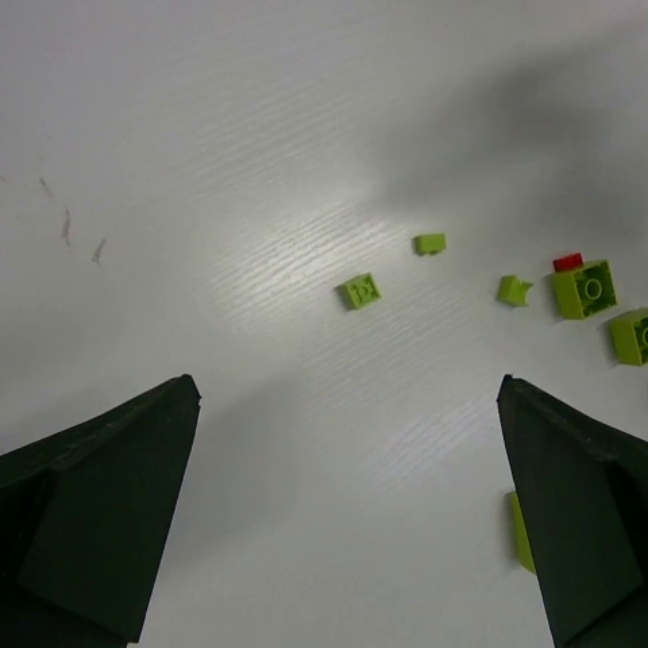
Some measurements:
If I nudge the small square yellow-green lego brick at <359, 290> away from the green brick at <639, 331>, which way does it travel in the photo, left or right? Left
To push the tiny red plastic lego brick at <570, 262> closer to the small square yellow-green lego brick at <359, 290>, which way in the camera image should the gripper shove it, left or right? Left
